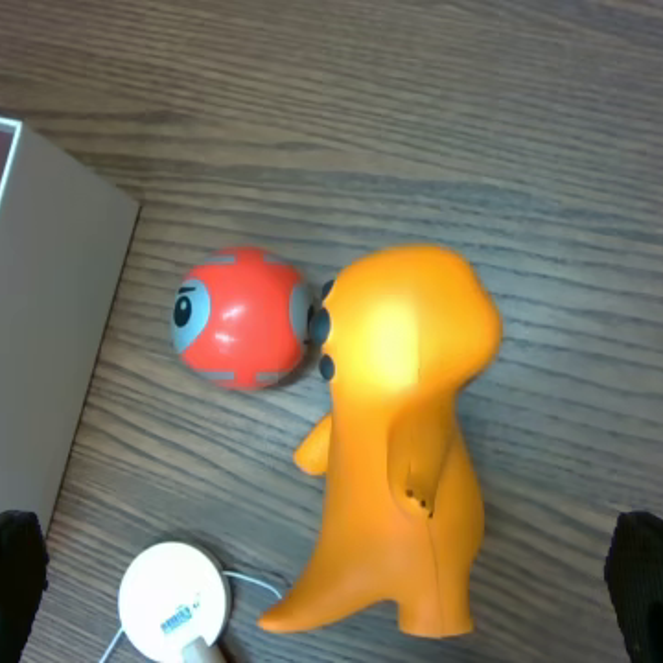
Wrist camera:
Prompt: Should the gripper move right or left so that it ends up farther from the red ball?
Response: right

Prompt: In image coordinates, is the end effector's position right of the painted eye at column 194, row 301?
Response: yes

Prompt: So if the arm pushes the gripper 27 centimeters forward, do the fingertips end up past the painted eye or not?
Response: yes

